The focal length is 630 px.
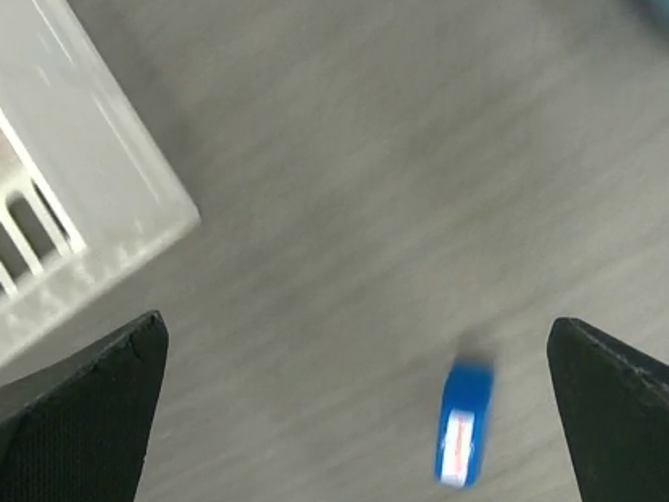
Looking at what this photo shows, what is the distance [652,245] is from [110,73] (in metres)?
0.280

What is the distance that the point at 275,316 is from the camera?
33.1 cm

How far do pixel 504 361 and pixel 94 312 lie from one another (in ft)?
0.748

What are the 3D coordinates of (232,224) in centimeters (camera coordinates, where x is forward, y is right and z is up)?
(33.0, -5.2, 1.4)

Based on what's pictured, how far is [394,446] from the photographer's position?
323mm

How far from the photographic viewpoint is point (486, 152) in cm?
28.3

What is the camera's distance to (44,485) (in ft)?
0.310

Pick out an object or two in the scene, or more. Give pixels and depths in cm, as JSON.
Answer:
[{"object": "cube", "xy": [463, 425], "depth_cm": 25.5}]

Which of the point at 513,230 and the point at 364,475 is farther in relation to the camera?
the point at 364,475

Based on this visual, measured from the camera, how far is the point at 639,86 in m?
0.258

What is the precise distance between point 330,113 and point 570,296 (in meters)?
0.141

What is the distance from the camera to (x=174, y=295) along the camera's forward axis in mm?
348

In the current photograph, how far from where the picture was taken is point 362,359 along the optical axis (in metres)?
0.320

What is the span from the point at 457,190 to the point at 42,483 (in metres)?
0.229

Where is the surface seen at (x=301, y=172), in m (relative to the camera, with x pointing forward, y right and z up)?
(0.313, -0.016, 0.038)

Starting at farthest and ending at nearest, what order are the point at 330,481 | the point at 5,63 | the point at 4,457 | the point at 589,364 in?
the point at 330,481, the point at 5,63, the point at 589,364, the point at 4,457

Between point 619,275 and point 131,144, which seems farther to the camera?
point 131,144

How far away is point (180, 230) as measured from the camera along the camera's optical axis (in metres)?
0.337
